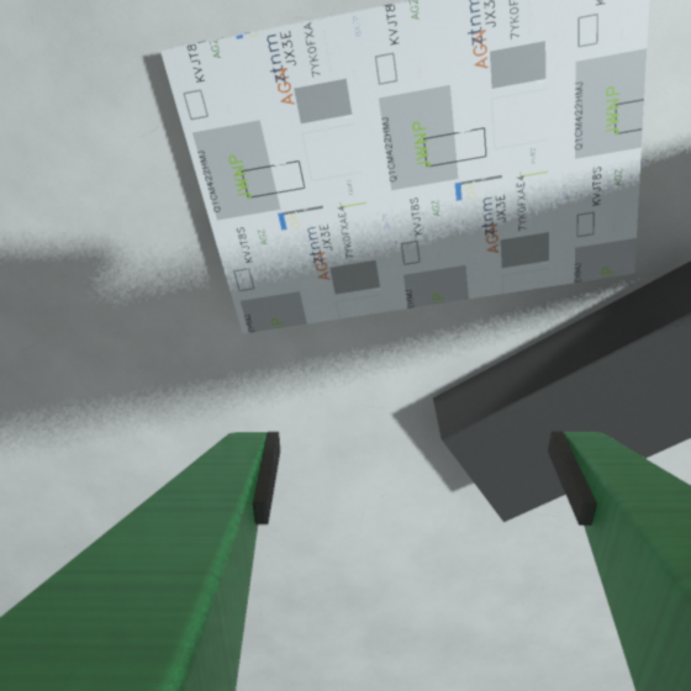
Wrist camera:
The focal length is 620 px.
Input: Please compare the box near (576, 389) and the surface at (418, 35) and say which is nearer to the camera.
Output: Closer: the surface at (418, 35)
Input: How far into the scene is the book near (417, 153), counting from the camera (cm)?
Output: Depth: 31 cm.
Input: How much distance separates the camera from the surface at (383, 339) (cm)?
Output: Around 39 cm.
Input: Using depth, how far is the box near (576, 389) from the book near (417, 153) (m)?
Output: I get 0.16 m.
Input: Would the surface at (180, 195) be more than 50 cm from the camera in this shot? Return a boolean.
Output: false
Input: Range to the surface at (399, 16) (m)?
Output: About 0.28 m.
